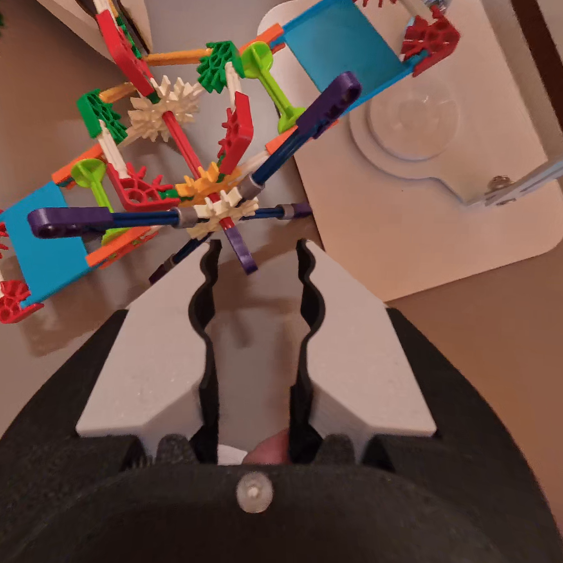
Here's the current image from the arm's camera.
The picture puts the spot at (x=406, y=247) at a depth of 21.8 centimetres.
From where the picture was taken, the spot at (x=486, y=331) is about 22.0 centimetres away.
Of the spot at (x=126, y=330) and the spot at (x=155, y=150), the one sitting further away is the spot at (x=155, y=150).
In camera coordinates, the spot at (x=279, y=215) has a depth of 18.4 centimetres.
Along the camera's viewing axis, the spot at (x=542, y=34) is 24.6 centimetres out.
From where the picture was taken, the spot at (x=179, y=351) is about 7.7 centimetres away.
